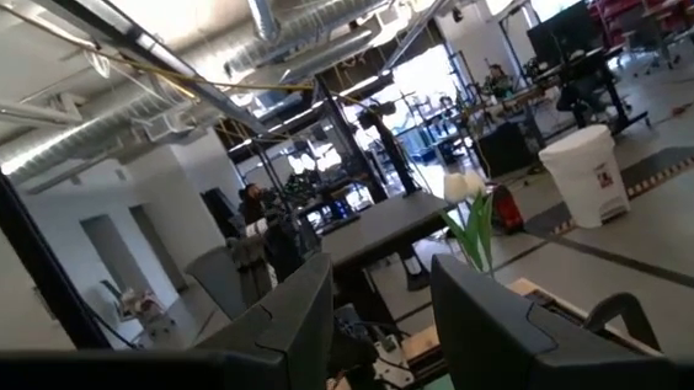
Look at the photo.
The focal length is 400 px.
**Give me the range from the camera to the spot at 378,33. (in metres) Digits only.**
5.67

**Please determine how far apart the spot at 410,103 and the spot at 225,33 are. (in metres) Digits only.**
2.64

**what is distance between the spot at 508,201 and the spot at 442,356
(in metres) Digits only.**
2.82

**camera to the spot at 442,356 distance pls
(in metres) Digits only.**
0.74

**What's the depth of the spot at 508,201 in this frame? (in metres) Digits only.**
3.30

